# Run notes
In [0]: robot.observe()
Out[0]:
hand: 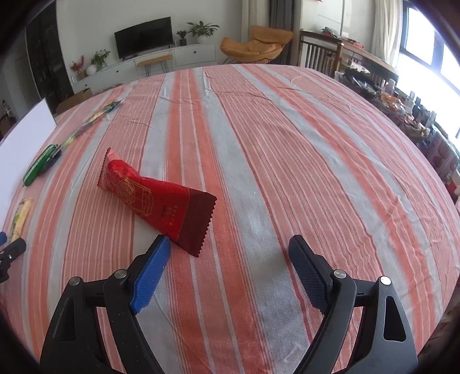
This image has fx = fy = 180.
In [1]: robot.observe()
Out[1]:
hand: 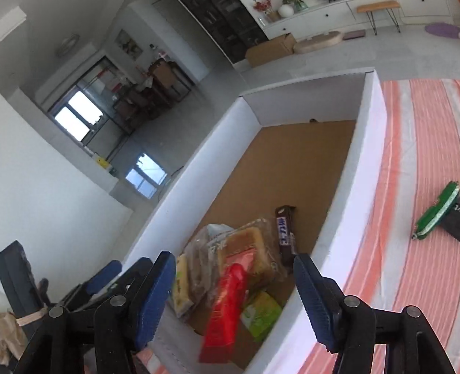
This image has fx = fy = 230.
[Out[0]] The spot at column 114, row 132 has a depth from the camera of 0.218 meters.
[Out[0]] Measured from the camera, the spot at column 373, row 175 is 0.156 meters away.
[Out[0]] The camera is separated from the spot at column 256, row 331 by 0.081 meters.
